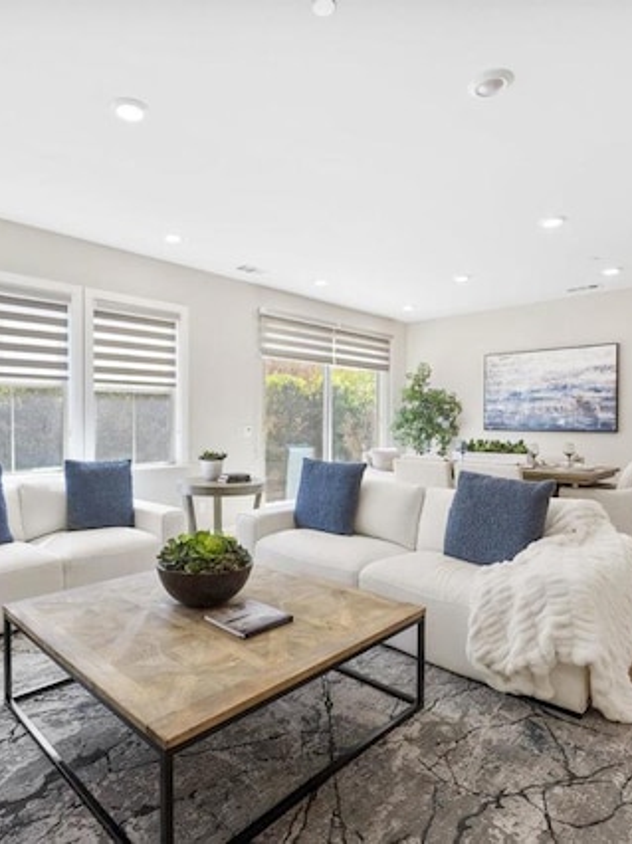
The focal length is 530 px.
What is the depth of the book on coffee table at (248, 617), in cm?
197.5
